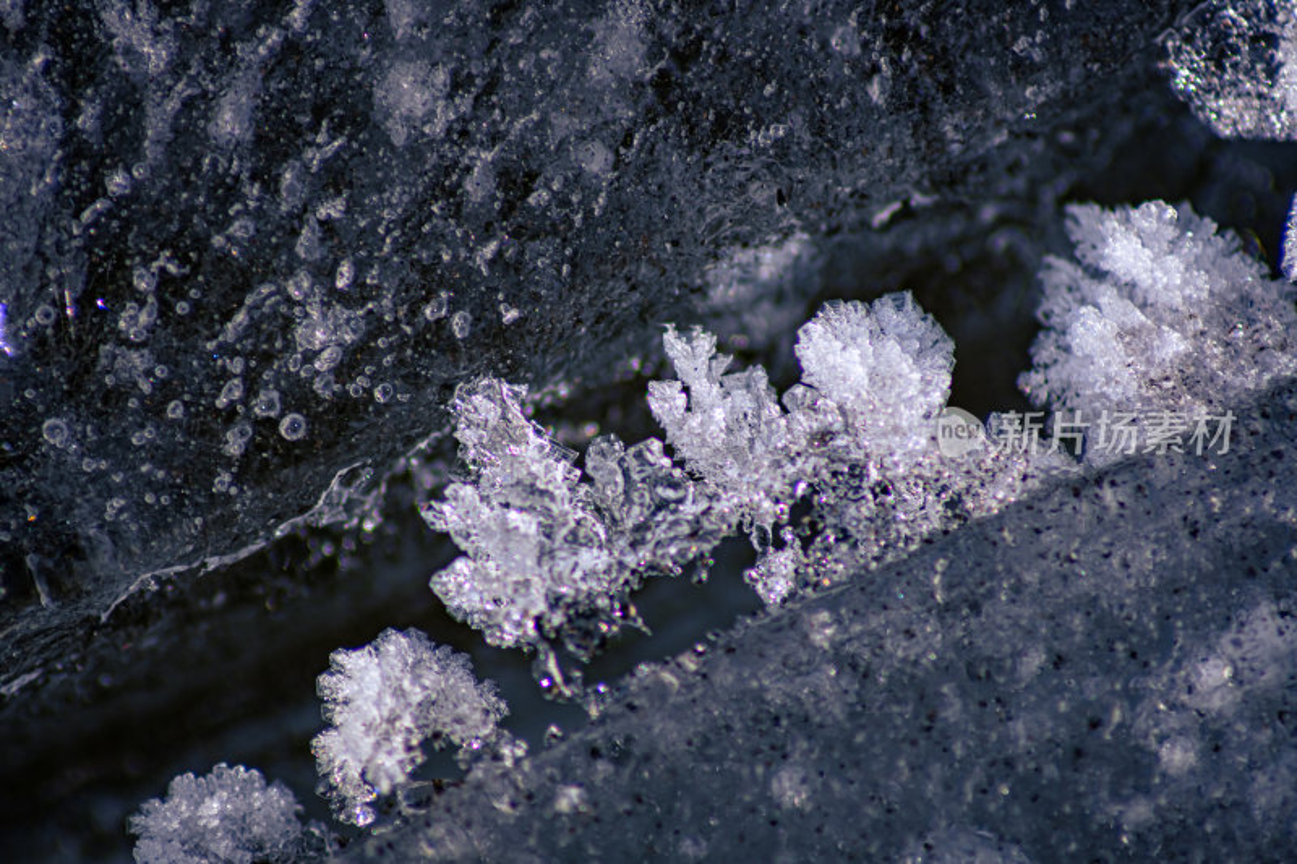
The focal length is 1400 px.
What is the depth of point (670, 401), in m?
0.087
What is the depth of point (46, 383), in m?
0.083
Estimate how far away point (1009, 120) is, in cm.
9.3
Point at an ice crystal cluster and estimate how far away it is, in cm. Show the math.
Location: (722, 483)
Edge pixels: (435, 576), (1043, 459)
Size in pixels = sqrt((1043 - 435)**2 + (576 - 459)**2) = 619 px
Actual size ~ 3.8 cm
Depth = focal length * actual size / size in pixels = 1400 * 3.8 / 619 = 8.6 cm
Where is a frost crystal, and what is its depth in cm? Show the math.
Location: (556, 524)
Edge pixels: (423, 508), (715, 540)
Size in pixels = sqrt((715 - 423)**2 + (540 - 508)**2) = 294 px
Actual size ~ 1.8 cm
Depth = focal length * actual size / size in pixels = 1400 * 1.8 / 294 = 8.6 cm
